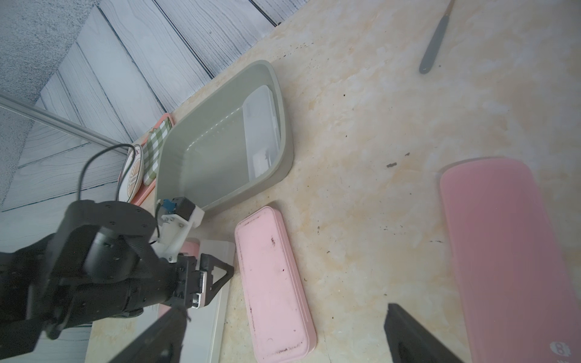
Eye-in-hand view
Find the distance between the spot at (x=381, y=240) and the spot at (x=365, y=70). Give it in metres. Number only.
0.257

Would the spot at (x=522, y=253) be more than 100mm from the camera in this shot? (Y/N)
Y

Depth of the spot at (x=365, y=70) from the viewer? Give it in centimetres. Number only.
33.7

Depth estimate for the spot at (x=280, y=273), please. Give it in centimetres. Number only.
28.8

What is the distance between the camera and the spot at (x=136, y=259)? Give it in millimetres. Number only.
225

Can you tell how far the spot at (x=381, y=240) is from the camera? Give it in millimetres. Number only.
262

